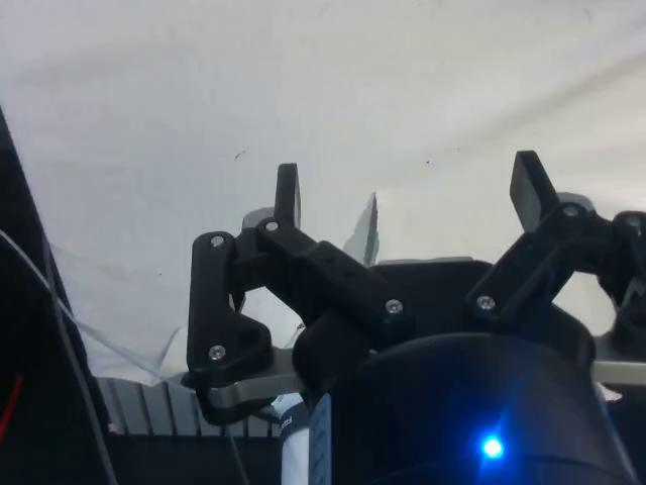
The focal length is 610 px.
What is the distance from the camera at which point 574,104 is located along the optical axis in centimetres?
59.3

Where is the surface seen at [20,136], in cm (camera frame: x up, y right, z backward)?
(11.7, -30.6, -62.2)

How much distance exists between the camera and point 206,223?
703mm

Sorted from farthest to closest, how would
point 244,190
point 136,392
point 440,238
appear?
point 136,392
point 440,238
point 244,190

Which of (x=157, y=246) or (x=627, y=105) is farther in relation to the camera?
(x=157, y=246)

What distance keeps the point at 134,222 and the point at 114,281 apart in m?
0.11

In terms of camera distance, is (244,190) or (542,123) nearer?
(542,123)

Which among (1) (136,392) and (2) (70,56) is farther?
(1) (136,392)

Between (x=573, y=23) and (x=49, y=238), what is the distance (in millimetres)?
597

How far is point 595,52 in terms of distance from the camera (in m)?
0.56

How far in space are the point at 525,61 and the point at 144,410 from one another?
775mm

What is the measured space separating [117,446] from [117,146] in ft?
2.06

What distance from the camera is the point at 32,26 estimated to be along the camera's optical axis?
0.54m

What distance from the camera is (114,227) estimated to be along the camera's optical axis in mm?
708

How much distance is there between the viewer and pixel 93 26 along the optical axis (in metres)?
0.54

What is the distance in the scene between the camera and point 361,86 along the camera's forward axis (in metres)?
0.58

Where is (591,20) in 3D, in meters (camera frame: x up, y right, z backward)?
(0.201, 0.231, -0.536)

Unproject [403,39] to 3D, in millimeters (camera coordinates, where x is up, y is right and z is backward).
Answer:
(190, 69, -548)

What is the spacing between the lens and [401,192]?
2.192ft

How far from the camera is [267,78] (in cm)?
57.5

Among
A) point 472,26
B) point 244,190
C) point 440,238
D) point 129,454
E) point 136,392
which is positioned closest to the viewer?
point 472,26

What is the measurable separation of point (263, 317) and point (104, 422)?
0.41 meters

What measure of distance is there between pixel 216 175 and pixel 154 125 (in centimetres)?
8.1
